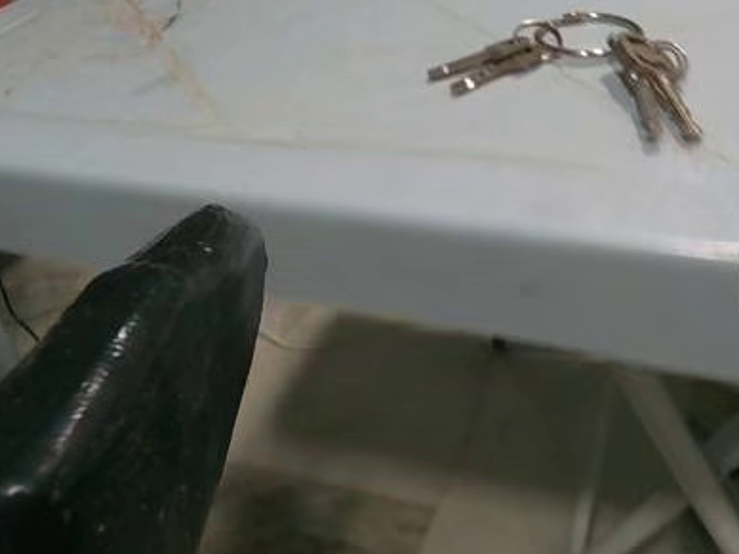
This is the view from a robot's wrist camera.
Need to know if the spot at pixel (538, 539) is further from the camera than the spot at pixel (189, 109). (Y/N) Y.
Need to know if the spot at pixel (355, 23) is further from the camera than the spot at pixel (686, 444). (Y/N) N.
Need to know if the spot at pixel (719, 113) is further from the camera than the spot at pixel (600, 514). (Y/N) N.
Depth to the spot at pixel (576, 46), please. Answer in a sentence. The camera sees the spot at pixel (576, 46) at a depth of 26.3 centimetres.
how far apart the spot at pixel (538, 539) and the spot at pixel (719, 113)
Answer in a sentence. From the spot at pixel (538, 539) to the spot at pixel (719, 113) it is 77.9 centimetres.
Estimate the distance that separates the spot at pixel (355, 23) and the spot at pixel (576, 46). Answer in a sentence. The spot at pixel (576, 46) lies at a distance from the spot at pixel (355, 23) of about 9.4 centimetres.
